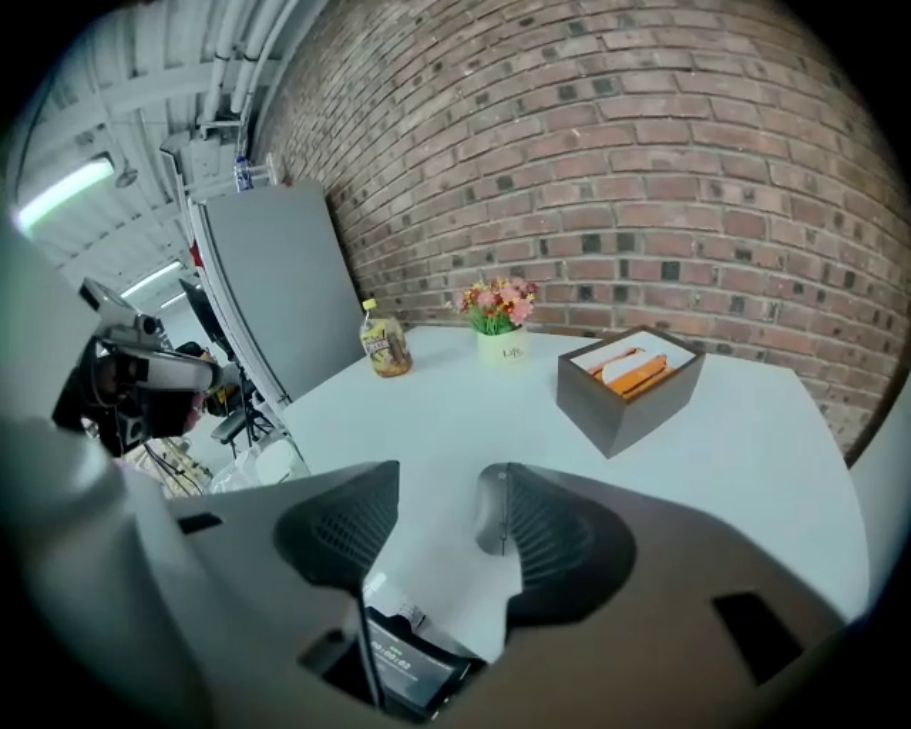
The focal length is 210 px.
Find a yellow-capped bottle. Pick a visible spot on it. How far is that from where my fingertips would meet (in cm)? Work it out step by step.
Where the fingertips would meet: pixel (440, 461), depth ≈ 10.7 cm
Yellow-capped bottle: pixel (380, 332), depth ≈ 49.5 cm
Ahead = object depth − fingertip depth = 49.5 − 10.7 = 38.8 cm
Right of the fingertips ≈ -16.8 cm
Down from the fingertips ≈ -12.0 cm
Total distance = √(ahead² + right² + down²) = √(38.8² + (-16.8)² + (-12.0)²) = 44.0 cm
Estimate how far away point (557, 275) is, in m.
0.495
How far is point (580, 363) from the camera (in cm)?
29.6
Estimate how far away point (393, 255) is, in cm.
78.7
